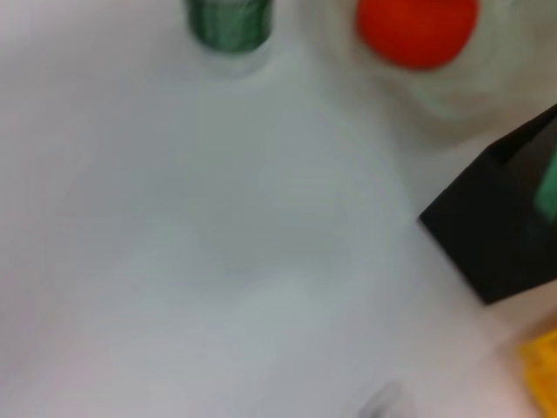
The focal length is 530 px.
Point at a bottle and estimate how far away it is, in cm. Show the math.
Position in the image: (229, 22)
Endpoints: (195, 37), (268, 37)
Span in the image = 268 - 195 = 73 px
Real span: about 4.8 cm
Distance from the camera = focal length * real span / span in the image = 530 * 4.8 / 73 = 34.8 cm
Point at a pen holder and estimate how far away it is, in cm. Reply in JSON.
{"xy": [505, 227], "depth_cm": 27.3}
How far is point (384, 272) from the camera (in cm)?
33.9
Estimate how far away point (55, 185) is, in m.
0.342
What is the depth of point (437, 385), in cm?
31.8
